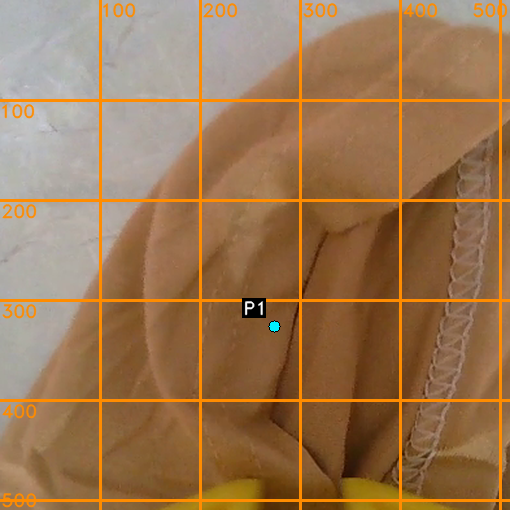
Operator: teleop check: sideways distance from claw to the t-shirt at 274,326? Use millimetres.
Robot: Left 5mm
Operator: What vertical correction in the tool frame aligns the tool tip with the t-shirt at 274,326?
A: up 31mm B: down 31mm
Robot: A
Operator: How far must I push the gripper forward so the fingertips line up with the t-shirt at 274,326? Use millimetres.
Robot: 11mm
